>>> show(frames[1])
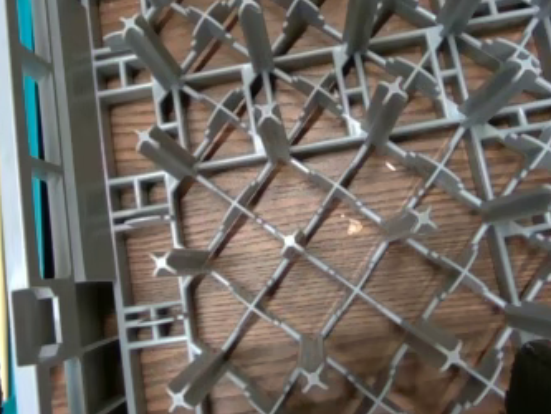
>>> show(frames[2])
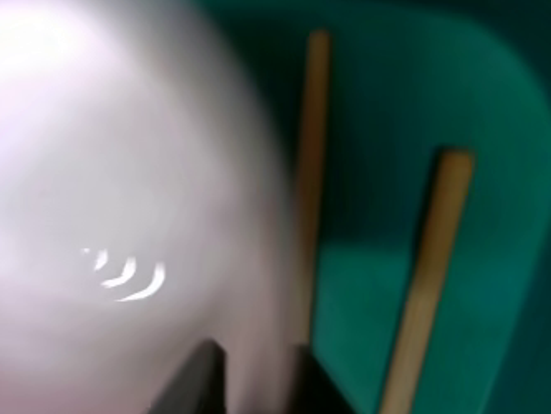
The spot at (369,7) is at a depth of 10.7 cm.
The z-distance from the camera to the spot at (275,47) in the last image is 11.1 cm.
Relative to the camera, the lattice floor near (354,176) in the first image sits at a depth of 30.1 cm.
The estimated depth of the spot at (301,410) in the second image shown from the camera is 7.1 cm.
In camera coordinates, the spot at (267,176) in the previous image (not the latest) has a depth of 30.1 cm.
